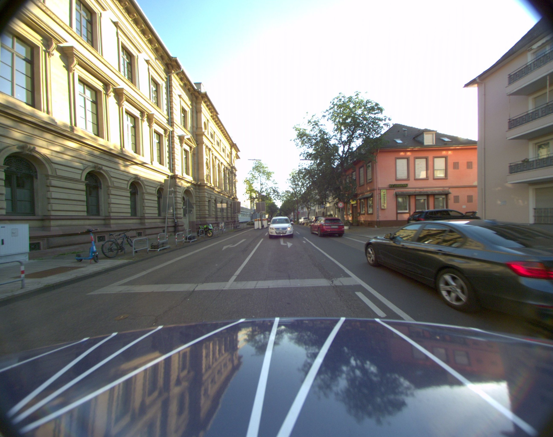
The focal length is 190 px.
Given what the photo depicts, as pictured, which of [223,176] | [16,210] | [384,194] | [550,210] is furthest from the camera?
[223,176]

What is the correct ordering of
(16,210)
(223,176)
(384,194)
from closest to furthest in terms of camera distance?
(16,210)
(384,194)
(223,176)

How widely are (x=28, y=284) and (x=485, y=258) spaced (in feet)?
32.6

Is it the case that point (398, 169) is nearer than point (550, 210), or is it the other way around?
point (550, 210)

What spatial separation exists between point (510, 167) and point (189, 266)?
65.4 ft

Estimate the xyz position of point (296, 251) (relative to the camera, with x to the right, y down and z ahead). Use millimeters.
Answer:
(896, 1492, 9378)

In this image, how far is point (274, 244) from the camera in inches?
472

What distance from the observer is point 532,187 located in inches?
454

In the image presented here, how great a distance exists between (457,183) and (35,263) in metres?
31.9

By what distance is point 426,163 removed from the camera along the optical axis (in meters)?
20.7

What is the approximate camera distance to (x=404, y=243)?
458 centimetres

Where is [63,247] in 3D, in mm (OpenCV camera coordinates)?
(-9813, 1213, 8883)

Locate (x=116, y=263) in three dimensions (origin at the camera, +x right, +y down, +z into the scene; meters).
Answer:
(-6.25, 1.67, 7.55)

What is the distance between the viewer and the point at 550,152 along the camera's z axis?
10.8 metres

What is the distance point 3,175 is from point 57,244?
312cm

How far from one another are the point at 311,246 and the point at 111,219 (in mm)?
11926

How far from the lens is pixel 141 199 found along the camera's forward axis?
1452cm

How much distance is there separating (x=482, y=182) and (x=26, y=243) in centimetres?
2571

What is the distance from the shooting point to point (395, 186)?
20.6 m

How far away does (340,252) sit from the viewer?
30.2 feet

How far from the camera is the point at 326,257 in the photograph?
26.0 feet

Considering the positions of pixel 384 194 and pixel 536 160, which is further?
pixel 384 194

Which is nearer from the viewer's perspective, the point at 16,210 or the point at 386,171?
the point at 16,210
